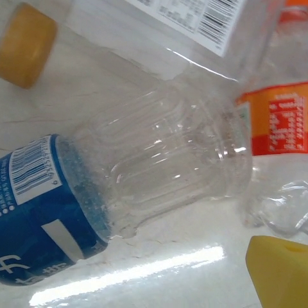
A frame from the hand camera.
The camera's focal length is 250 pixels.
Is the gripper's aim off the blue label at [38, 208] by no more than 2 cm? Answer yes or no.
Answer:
no
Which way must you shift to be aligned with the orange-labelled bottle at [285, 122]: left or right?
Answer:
right
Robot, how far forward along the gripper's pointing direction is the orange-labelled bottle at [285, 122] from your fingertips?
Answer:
65 mm
